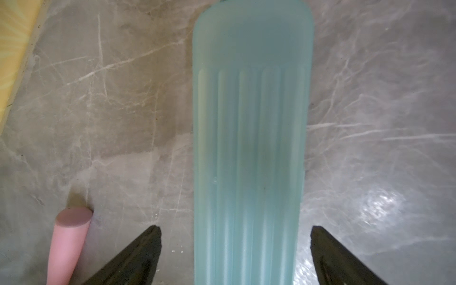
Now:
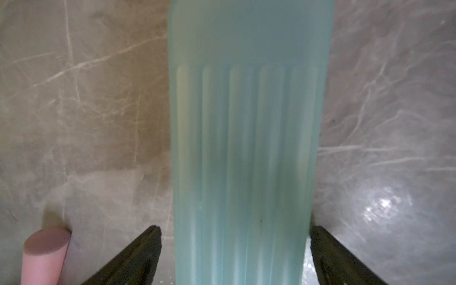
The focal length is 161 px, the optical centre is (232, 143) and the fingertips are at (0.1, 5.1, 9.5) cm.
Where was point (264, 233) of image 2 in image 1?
[267, 200]
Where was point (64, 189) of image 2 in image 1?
[89, 172]
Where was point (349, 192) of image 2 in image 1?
[327, 160]
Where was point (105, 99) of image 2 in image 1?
[129, 93]
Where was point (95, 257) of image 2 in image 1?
[114, 233]
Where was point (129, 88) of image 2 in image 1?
[149, 83]
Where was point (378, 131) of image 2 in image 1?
[346, 111]
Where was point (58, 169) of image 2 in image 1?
[84, 155]
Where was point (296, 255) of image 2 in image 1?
[293, 220]
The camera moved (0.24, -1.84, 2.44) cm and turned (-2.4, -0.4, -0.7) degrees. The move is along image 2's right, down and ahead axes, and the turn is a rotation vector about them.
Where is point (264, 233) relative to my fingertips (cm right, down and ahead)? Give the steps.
Match in image 1: (267, 200)
Lens distortion: small
Corrected for the turn = (267, 200) rotated by (2.4, 0.4, 0.7) degrees = (267, 193)
Disparity in y = 193 - 233 = -40 px
Pixels from centre = 193 - 143 = 50 px
Depth = (focal length * move down - pixels from centre * move ahead) / disparity = (161 * (-1.84) - 50 * 2.44) / (-40) = (-296.24 - 122) / (-40) = -418.24 / (-40) = 10.5 cm
Right of the camera ~ 2.1 cm
Down from the camera ~ 5.5 cm
Offset = (right, down, depth) - fingertips = (2.1, 5.5, 10.5) - (0.1, 5.1, 9.5) = (2.0, 0.4, 1.0) cm
Would closing now pinch that exact spot? maybe
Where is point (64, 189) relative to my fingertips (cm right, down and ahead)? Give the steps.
Match in image 1: (89, 172)
Lens distortion: small
Corrected for the turn = (89, 172) rotated by (2.4, 0.4, 0.7) degrees = (92, 163)
Disparity in x = 92 - 64 = 28 px
Pixels from centre = 92 - 232 = -140 px
Depth = (focal length * move right - pixels from centre * move ahead) / disparity = (161 * 0.24 - (-140) * 2.44) / 28 = (38.64 - (-341.6)) / 28 = 380.24 / 28 = 13.6 cm
Right of the camera ~ -14.3 cm
Down from the camera ~ 3.7 cm
Offset = (right, down, depth) - fingertips = (-14.3, 3.7, 13.6) - (0.1, 5.1, 9.5) = (-14.4, -1.4, 4.1) cm
Would closing now pinch that exact spot? no
